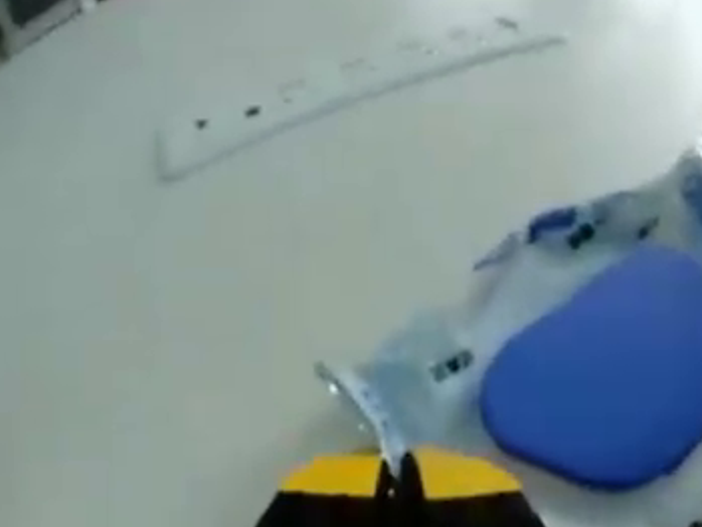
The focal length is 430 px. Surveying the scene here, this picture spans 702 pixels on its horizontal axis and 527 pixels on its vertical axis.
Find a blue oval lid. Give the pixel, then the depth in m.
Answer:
[610,369], 0.117 m

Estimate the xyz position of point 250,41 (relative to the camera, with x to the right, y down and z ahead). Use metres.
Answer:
(-0.084, -0.176, 0.302)

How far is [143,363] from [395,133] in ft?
0.528

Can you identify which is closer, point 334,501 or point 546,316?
point 334,501

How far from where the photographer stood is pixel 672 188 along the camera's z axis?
0.495 ft

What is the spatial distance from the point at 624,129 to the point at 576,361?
0.152 m

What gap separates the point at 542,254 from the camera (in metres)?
0.155

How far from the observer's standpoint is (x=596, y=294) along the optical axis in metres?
0.132

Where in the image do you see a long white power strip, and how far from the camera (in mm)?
(338, 89), 241 mm

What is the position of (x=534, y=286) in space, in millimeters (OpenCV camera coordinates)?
(67, 8, 147)

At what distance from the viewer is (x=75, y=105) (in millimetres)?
310

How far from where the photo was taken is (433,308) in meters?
0.154

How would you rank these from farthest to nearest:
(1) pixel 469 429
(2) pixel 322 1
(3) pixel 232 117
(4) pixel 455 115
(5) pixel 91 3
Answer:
(5) pixel 91 3 > (2) pixel 322 1 > (3) pixel 232 117 > (4) pixel 455 115 > (1) pixel 469 429

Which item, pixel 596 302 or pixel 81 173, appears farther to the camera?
pixel 81 173

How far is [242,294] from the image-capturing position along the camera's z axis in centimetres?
17.1

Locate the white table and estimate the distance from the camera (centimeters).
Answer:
(117, 320), 17.4 centimeters

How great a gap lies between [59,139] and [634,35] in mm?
479

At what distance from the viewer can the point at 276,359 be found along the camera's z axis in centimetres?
15.3

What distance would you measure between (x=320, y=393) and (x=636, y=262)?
12.7 cm

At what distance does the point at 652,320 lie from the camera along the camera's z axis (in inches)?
4.79
